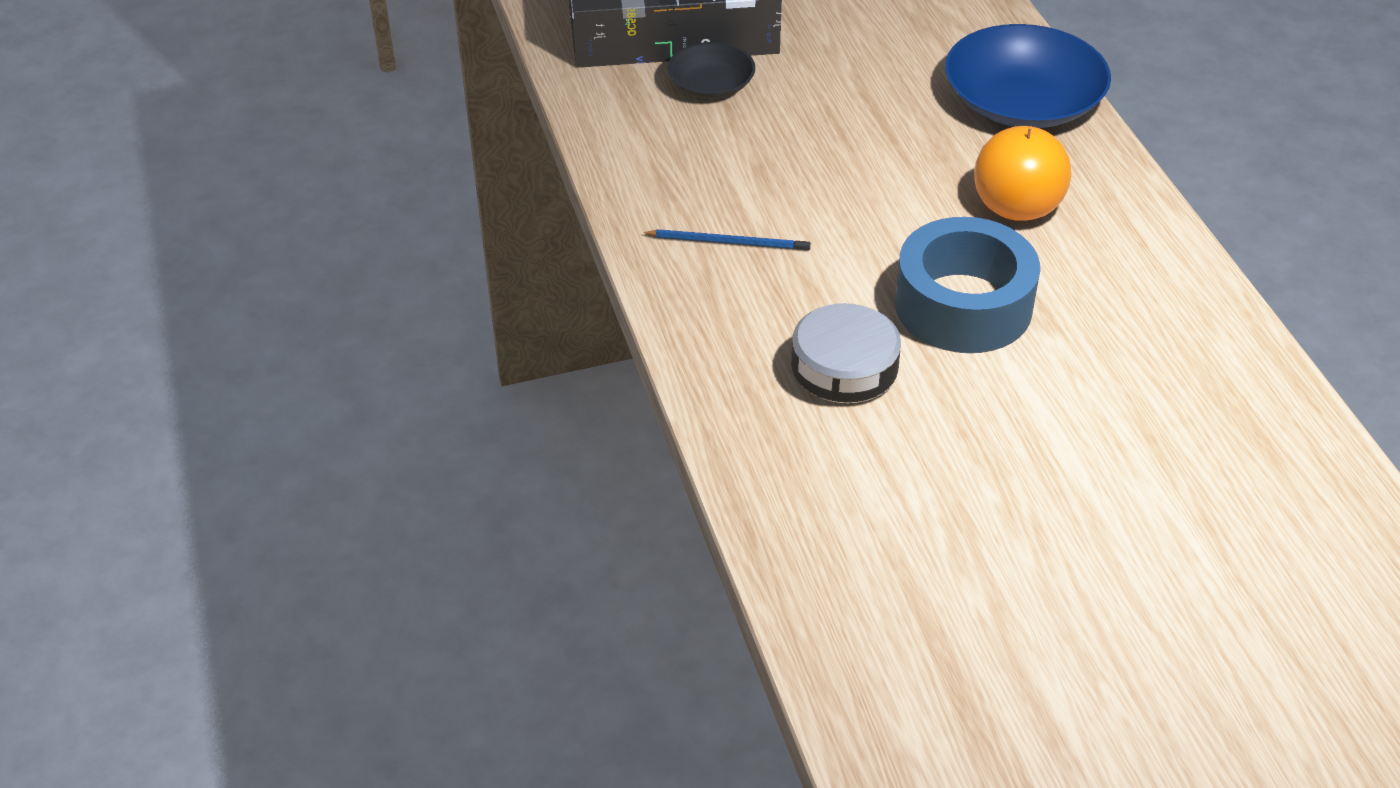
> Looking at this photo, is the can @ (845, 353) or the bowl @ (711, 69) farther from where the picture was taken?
the bowl
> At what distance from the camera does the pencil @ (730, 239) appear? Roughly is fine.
1.5 m
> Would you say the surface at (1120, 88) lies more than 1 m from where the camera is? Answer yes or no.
yes
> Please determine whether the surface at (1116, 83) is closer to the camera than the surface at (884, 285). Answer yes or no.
no
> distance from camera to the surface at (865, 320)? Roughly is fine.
1.4 m
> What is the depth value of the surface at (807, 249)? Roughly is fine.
1.5 m
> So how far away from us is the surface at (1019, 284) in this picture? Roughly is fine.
1.4 m
